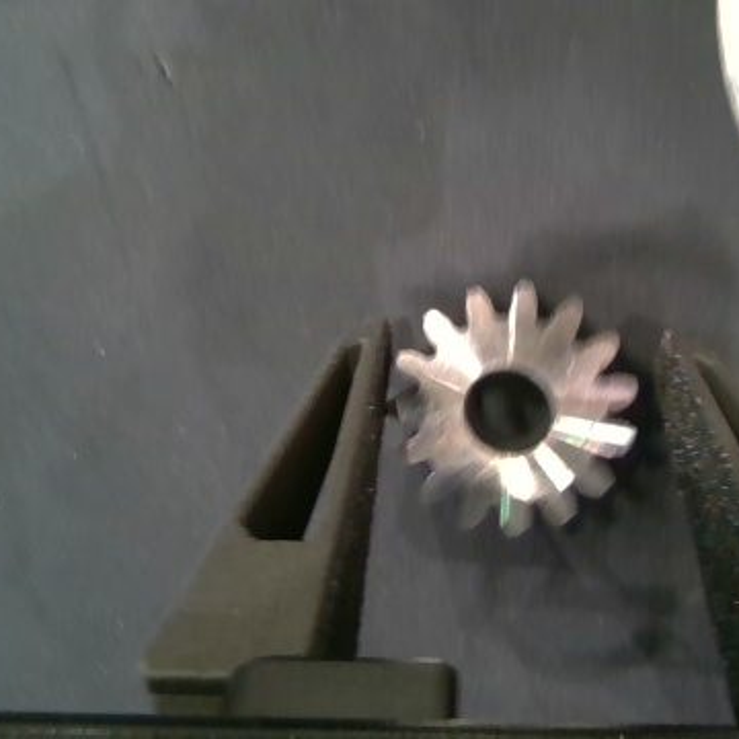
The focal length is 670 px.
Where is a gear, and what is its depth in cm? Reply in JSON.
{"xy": [516, 401], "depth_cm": 12.2}
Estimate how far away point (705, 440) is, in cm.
9.8
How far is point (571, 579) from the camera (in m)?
0.14
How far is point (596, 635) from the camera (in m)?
0.14
